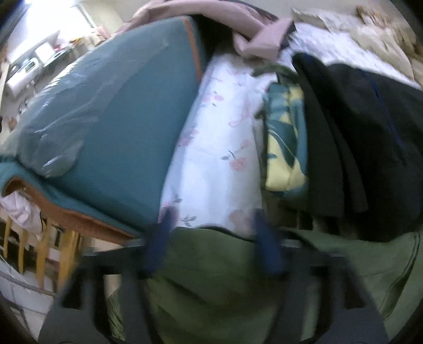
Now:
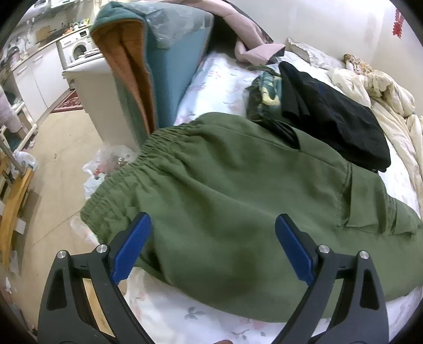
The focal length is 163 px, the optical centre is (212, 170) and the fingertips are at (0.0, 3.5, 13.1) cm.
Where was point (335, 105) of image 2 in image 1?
[404, 124]
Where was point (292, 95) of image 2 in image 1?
[329, 145]
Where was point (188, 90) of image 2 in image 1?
[177, 146]
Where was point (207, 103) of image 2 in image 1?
[198, 170]
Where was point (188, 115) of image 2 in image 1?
[173, 203]
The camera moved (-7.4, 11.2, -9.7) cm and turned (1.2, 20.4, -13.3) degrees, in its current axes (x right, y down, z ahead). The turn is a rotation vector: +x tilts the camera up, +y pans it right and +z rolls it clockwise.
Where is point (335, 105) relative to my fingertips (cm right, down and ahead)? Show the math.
In image 1: (404, 124)
Lens distortion: too large to triangulate
Depth by eye ≈ 19.7 cm
Right of the camera ≈ 20.5 cm
Down from the camera ≈ -10.7 cm
Offset = (right, down, depth) − fingertips = (20.5, -10.7, 19.7) − (0.0, 3.5, 13.1) = (20.5, -14.2, 6.6) cm
Between the fingers? no
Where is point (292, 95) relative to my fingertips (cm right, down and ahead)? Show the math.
In image 1: (329, 145)
Lens distortion: too large to triangulate
Depth by eye ≈ 19.7 cm
Right of the camera ≈ 11.5 cm
Down from the camera ≈ -10.7 cm
Offset = (right, down, depth) − fingertips = (11.5, -10.7, 19.7) − (0.0, 3.5, 13.1) = (11.5, -14.2, 6.6) cm
Between the fingers? no
